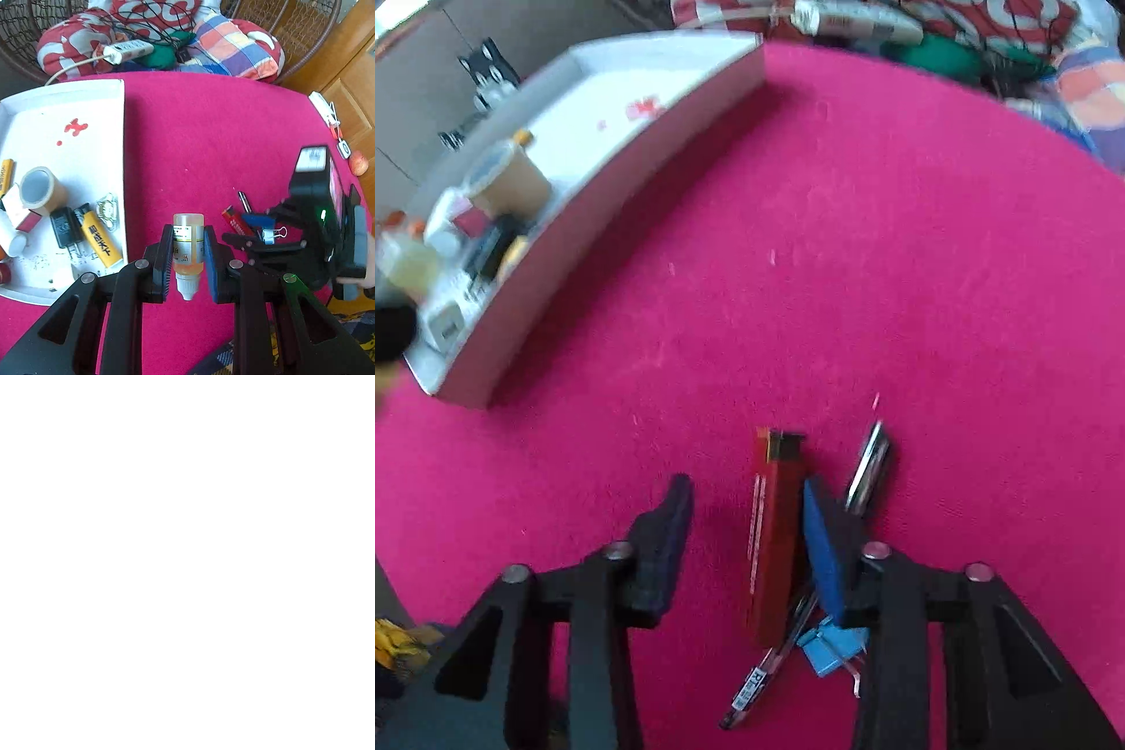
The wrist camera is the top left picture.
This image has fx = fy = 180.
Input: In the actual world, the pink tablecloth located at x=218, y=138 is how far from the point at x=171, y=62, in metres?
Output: 0.265 m
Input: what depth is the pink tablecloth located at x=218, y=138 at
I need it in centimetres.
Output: 29.1 cm
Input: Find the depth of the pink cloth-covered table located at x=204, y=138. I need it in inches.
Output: 11.1 in
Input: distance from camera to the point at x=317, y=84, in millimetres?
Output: 477 mm
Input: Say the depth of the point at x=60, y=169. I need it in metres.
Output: 0.196 m
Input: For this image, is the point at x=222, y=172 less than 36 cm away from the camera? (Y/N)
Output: Y
